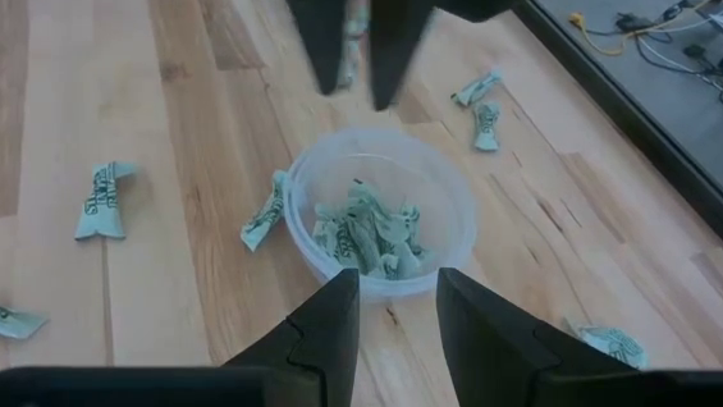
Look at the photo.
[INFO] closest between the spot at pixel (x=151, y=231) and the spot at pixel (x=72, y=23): The spot at pixel (x=151, y=231).
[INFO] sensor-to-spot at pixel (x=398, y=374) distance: 22.4 centimeters.
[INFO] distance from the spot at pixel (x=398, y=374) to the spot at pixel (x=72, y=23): 36.7 centimeters.
